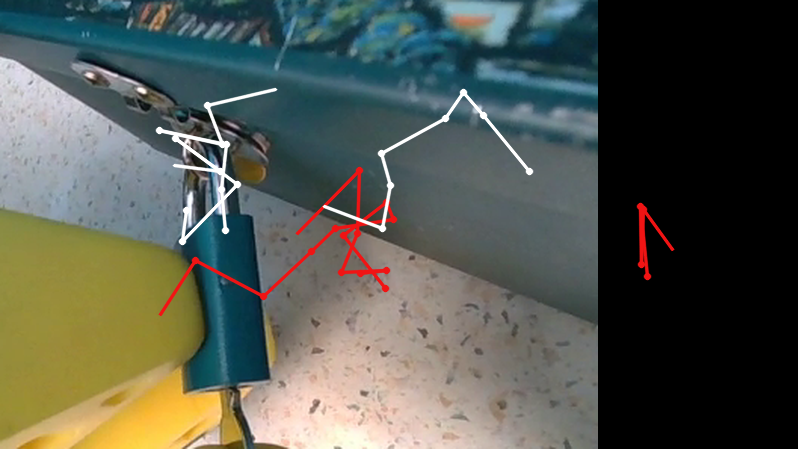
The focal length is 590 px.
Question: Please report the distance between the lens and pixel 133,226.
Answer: 21.9 centimetres.

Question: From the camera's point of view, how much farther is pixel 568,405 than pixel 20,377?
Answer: 5.7 centimetres.

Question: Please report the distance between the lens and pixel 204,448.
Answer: 8.6 centimetres.

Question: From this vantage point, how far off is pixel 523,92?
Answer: 5.2 centimetres.

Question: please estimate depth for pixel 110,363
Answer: 7.2 centimetres.

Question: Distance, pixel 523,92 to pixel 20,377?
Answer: 5.8 centimetres.

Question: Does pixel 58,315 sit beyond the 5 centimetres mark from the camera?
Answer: Yes.

